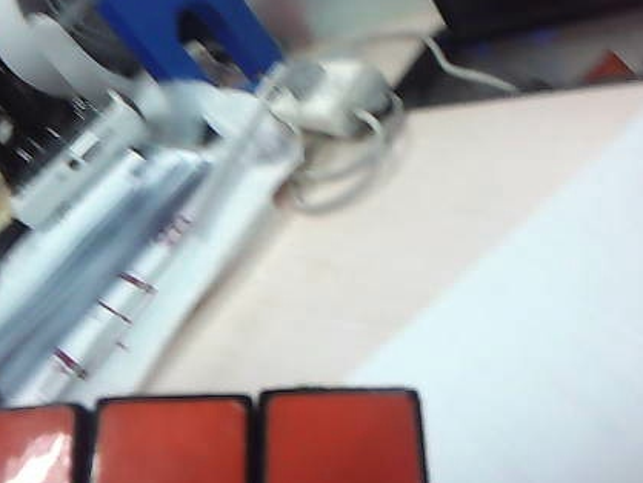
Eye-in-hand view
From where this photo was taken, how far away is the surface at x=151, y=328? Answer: 55.3 centimeters
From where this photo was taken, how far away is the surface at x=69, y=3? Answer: 86.6 centimeters
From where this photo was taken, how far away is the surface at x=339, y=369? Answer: 41.0 centimeters
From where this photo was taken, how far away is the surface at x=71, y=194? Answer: 71.8 centimeters
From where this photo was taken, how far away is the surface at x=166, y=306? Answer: 55.7 centimeters
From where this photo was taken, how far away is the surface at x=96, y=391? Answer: 54.2 centimeters
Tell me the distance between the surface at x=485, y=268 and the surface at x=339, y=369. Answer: 10.1 centimeters
